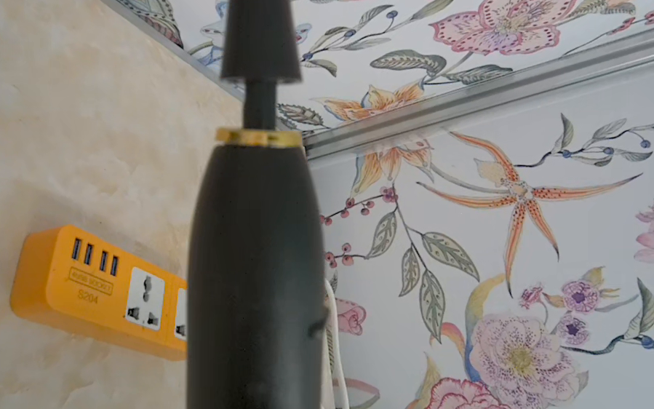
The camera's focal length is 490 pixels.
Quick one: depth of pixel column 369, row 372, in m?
around 0.735 meters
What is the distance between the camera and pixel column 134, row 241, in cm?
around 36.4 centimeters
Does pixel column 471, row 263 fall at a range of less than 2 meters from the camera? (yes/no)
yes
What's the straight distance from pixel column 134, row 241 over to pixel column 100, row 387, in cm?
around 10.2 centimeters
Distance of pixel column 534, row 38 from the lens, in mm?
around 634 millimeters
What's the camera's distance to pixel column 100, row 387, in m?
around 0.309 meters
